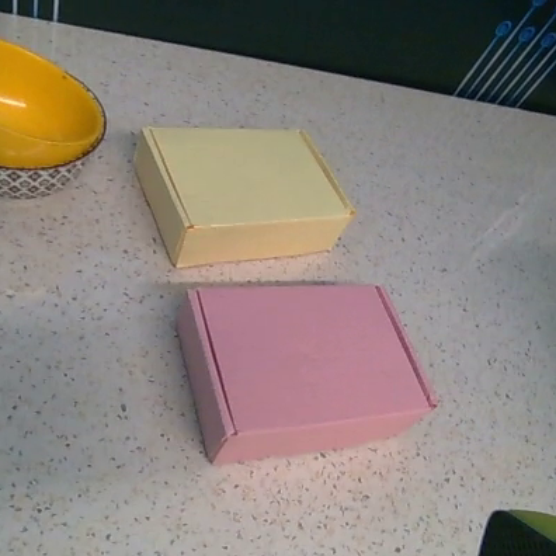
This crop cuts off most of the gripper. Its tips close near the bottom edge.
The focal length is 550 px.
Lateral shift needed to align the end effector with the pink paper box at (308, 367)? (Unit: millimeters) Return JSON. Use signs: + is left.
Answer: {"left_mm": -56}
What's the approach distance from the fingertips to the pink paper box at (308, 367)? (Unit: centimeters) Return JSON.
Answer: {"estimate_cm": 23.4}
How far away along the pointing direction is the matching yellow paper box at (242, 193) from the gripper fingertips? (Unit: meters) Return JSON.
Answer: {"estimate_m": 0.349}
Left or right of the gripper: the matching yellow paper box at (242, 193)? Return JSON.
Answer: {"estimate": "right"}
